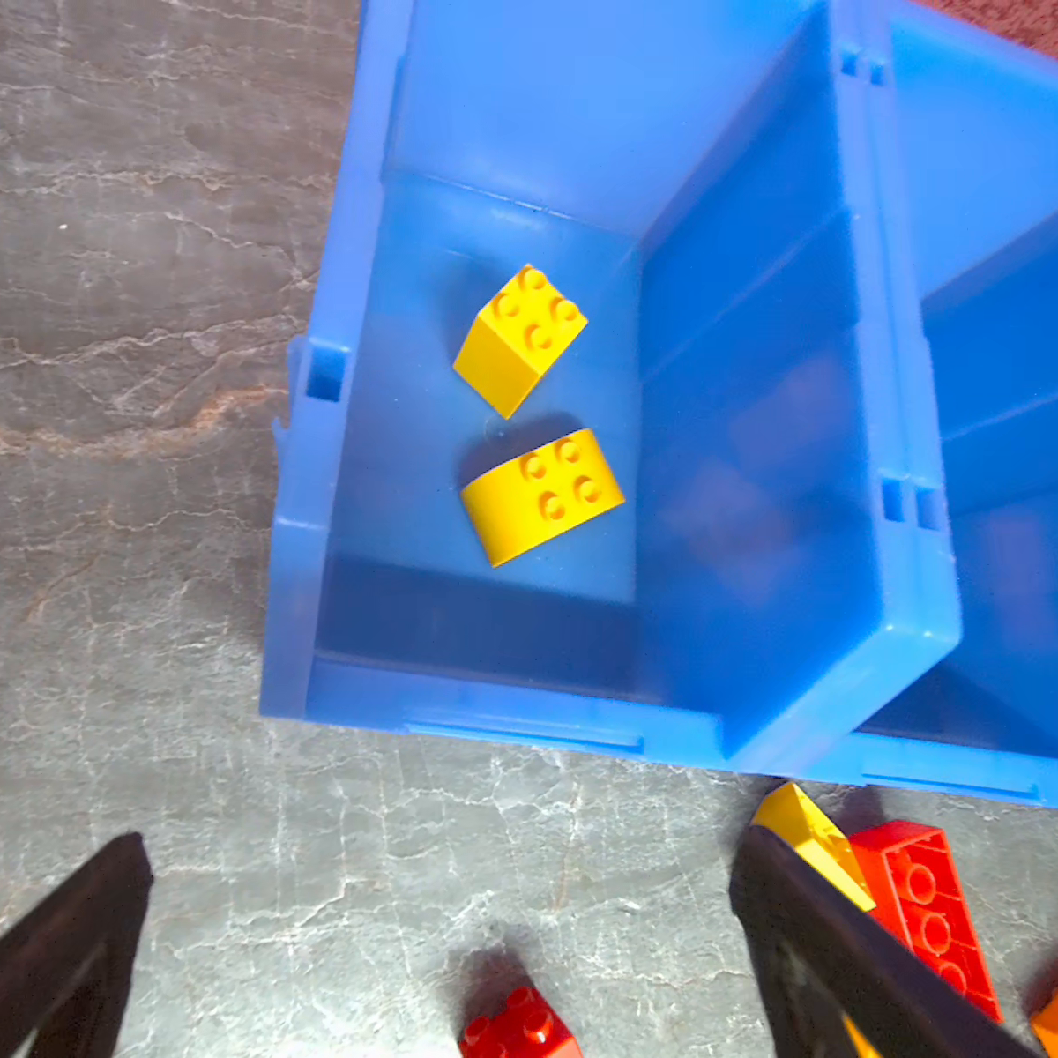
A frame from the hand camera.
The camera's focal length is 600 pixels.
<question>Reading the image from its right edge, does the yellow brick at [791, 813] come later than the yellow lego at [532, 321]?
(1) no
(2) yes</question>
<answer>(1) no</answer>
<question>If a bug swapped left and right in a detector, which object would it wrongly call the left one, the yellow lego at [532, 321] or the yellow brick at [791, 813]?
(1) the yellow brick
(2) the yellow lego</question>
<answer>(1) the yellow brick</answer>
<question>Reading the photo as a north-up map, which of the yellow brick at [791, 813] or the yellow lego at [532, 321] would you reach first when walking in from its southern edge?
(1) the yellow lego
(2) the yellow brick</question>
<answer>(2) the yellow brick</answer>
<question>Suppose the image is a map with north at the bottom. Is the yellow lego at [532, 321] north of the yellow brick at [791, 813]?
(1) no
(2) yes</question>
<answer>(1) no</answer>
